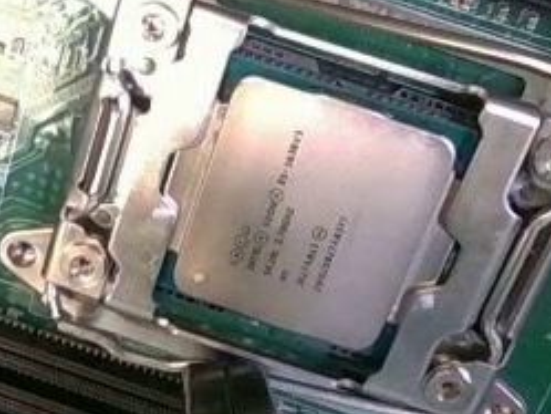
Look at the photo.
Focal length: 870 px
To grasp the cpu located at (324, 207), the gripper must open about 3.9 cm.
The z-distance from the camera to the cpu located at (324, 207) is 14.6 cm.
